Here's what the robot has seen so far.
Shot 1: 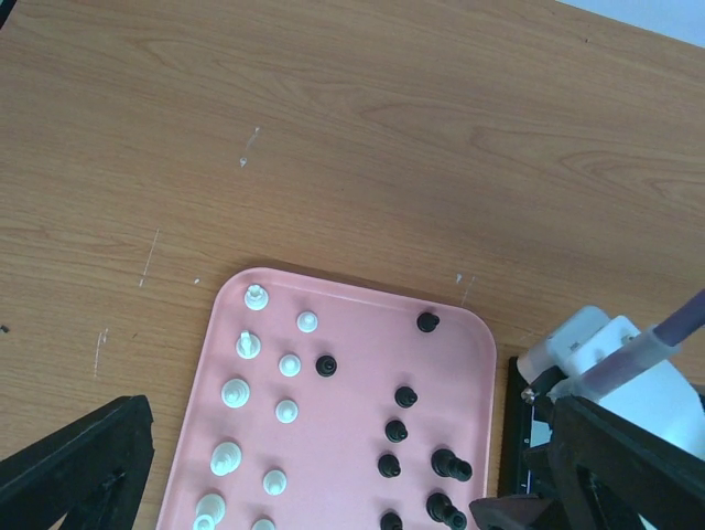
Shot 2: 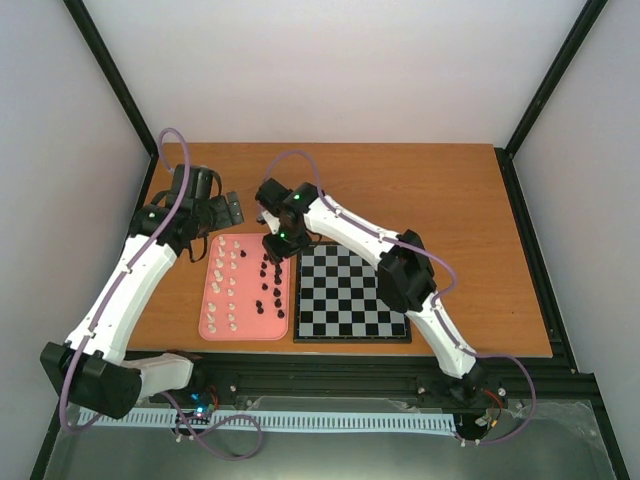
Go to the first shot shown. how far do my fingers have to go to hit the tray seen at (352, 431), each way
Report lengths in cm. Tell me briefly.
The move is 0.2 centimetres to the right, 17.0 centimetres down and 16.4 centimetres forward.
